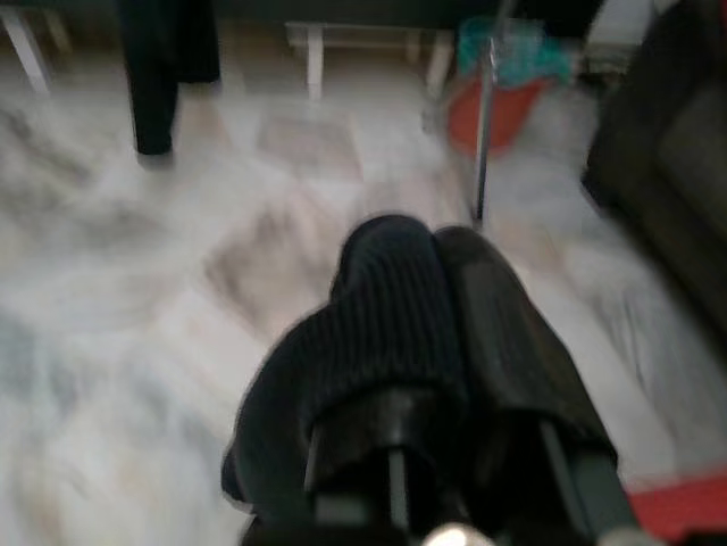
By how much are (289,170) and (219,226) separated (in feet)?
0.820

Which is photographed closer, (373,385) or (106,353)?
(373,385)

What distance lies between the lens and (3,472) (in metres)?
0.646

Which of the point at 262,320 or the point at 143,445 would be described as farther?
the point at 262,320

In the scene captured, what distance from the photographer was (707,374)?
0.913 metres

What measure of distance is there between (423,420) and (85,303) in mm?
916

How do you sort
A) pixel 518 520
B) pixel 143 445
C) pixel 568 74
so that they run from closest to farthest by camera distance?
pixel 518 520 → pixel 143 445 → pixel 568 74

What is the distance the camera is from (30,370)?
746 millimetres

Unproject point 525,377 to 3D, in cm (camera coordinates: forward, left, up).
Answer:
(8.3, -2.9, -2.0)

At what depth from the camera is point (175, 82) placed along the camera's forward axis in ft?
2.767

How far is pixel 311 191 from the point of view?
1092 mm

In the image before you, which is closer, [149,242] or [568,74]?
[149,242]

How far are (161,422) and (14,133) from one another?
2.768 ft

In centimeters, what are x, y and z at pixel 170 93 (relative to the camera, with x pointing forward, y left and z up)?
(83.8, 35.6, 31.5)

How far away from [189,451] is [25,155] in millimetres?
815

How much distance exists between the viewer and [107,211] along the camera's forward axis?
0.967m

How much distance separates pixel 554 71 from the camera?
42.25 inches

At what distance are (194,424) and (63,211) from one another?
564mm

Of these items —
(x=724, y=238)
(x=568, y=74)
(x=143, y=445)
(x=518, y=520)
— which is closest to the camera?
(x=518, y=520)

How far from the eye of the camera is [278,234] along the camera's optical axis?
98.9cm

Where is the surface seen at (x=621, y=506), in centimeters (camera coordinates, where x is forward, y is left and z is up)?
(7.0, -4.0, -3.7)

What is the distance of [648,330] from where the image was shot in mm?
964

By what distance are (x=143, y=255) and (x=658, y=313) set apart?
3.584ft
